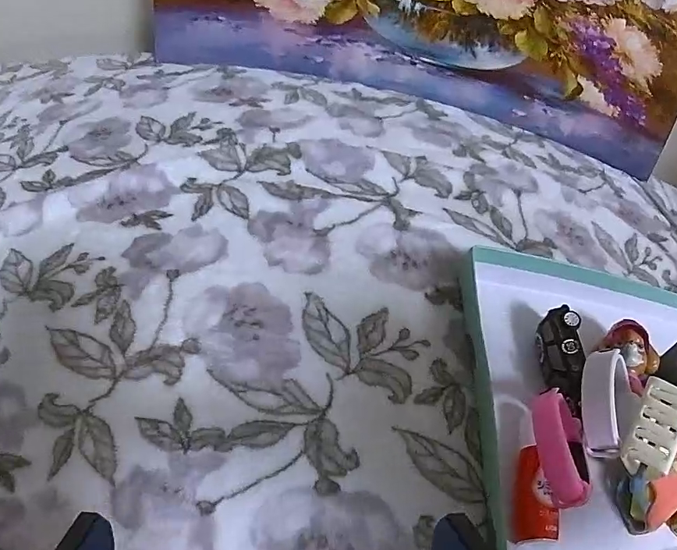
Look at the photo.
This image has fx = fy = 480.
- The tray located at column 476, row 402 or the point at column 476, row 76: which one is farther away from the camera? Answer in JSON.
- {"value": "point at column 476, row 76"}
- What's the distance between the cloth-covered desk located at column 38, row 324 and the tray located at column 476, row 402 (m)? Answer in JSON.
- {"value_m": 0.264}
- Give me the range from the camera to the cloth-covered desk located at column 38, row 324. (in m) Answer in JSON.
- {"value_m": 0.252}
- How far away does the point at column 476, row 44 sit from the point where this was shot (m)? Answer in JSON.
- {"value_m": 0.448}
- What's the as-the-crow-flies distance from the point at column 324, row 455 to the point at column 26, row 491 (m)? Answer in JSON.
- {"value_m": 0.159}
